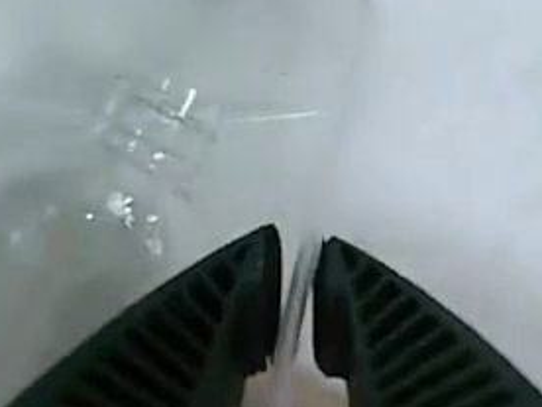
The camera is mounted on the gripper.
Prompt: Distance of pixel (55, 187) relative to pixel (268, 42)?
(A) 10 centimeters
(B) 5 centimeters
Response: (B)

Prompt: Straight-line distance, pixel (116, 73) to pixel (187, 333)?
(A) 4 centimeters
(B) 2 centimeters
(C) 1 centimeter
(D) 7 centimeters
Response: (D)

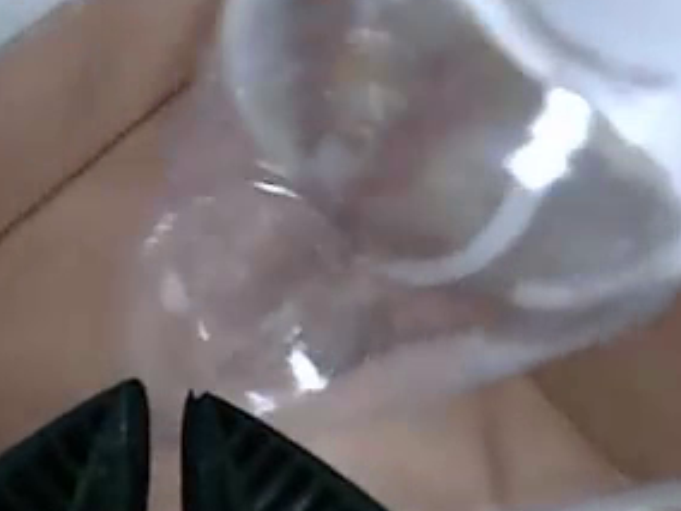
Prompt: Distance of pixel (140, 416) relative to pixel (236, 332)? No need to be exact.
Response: 4 centimeters

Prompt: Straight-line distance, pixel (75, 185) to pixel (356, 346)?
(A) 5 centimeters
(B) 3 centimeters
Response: (A)

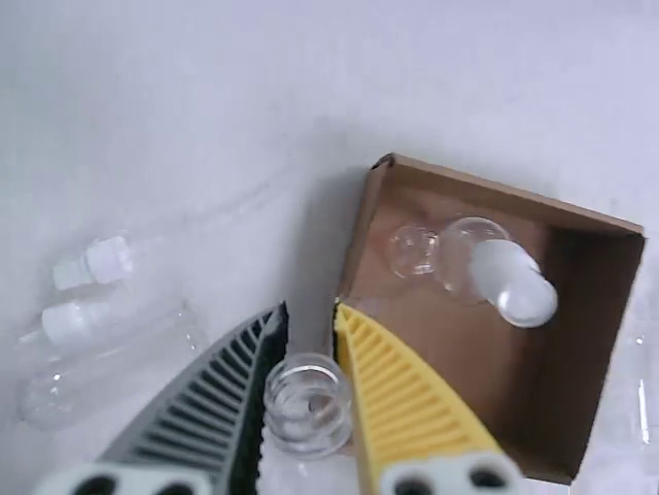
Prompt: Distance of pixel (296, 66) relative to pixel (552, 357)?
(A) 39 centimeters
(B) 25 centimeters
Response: (B)

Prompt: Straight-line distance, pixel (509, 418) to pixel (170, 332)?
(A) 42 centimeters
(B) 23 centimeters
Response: (B)

